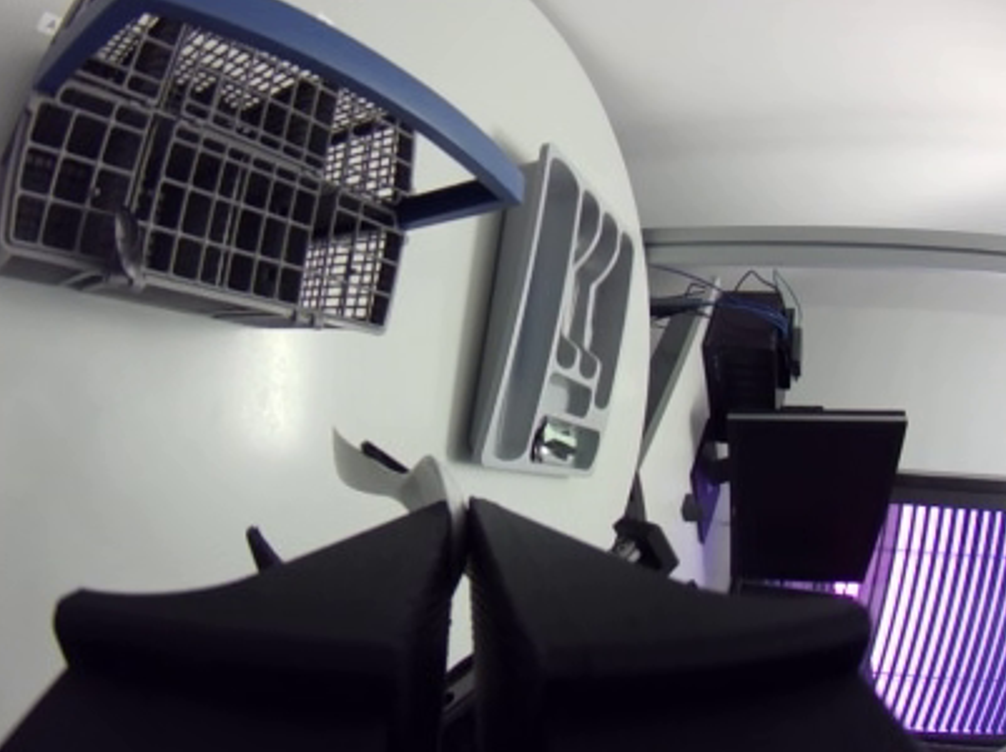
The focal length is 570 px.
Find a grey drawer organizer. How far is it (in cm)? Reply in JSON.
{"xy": [568, 249], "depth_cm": 65.2}
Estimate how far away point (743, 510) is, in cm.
138.1
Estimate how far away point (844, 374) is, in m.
1.86
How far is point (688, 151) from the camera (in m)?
1.05
